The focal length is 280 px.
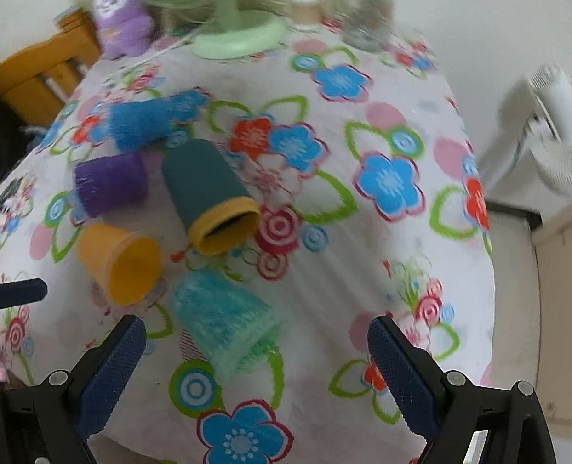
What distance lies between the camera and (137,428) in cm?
19.9

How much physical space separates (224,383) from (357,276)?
153 millimetres

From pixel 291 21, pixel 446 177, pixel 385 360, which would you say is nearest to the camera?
pixel 385 360

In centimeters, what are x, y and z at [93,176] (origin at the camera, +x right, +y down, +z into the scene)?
(-19.8, -6.0, 24.1)

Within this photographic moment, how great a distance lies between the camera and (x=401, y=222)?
268 mm

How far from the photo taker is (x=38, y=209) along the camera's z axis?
309mm

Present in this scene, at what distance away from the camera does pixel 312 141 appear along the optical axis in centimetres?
31.1

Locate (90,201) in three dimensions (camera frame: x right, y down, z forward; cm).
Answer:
(-20.4, -3.4, 24.5)

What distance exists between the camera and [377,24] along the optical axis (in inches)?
12.83

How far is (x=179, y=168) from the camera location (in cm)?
24.7

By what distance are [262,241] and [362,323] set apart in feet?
0.393

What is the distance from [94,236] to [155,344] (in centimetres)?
11.8

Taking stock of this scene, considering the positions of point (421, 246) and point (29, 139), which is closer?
point (421, 246)

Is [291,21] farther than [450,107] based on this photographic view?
Yes

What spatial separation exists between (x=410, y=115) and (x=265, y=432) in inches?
15.42

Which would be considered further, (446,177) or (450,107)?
(450,107)

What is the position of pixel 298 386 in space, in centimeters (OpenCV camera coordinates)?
(1.4, 13.1, 21.6)

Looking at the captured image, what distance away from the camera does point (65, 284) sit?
0.261 m

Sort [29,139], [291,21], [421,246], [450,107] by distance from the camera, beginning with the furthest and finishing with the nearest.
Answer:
[29,139] > [291,21] > [450,107] > [421,246]

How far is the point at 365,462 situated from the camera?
0.183m

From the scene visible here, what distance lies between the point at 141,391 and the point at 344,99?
41.0cm

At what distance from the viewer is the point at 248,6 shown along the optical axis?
0.434 meters

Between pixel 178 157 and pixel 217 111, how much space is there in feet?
0.410
